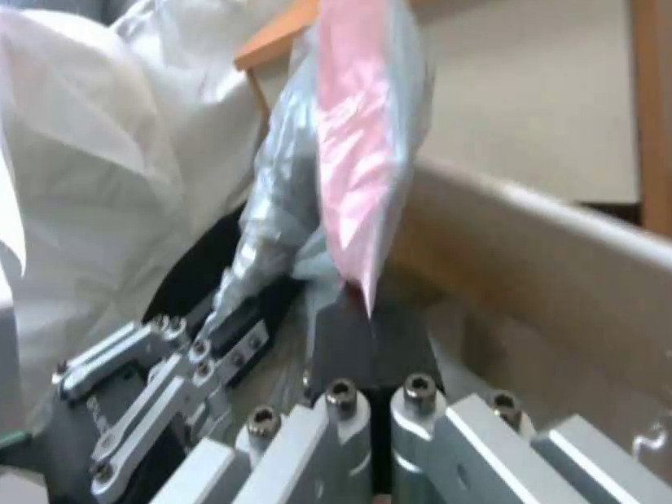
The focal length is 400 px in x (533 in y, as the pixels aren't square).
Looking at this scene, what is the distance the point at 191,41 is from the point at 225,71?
0.049 m

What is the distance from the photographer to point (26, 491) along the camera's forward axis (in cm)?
12.4

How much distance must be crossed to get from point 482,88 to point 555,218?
0.166 m

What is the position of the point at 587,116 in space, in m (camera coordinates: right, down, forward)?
(0.172, -0.070, 0.270)

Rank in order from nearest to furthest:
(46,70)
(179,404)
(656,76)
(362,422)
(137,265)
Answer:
(362,422)
(179,404)
(656,76)
(46,70)
(137,265)

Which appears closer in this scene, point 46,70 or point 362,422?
point 362,422

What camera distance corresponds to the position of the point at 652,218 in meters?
0.282

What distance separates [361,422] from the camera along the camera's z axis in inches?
3.45

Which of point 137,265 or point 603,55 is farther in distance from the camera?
point 137,265

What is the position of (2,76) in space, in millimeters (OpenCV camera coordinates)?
(-210, -83, 244)

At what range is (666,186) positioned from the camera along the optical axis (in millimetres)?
271

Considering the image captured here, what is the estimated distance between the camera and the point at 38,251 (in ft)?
1.142

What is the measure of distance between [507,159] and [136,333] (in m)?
0.286

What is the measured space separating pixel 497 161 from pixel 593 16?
108 mm

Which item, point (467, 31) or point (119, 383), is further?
point (467, 31)

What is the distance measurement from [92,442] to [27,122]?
0.719 ft

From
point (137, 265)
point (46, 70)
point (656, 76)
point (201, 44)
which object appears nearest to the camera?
point (656, 76)

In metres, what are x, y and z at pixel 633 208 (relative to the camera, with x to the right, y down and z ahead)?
(0.218, -0.024, 0.288)

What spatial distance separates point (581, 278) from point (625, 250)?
0.087 feet

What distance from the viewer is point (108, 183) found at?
343mm

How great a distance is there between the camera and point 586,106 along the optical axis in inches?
10.52

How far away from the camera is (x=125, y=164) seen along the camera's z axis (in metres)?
0.334

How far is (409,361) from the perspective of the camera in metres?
0.105
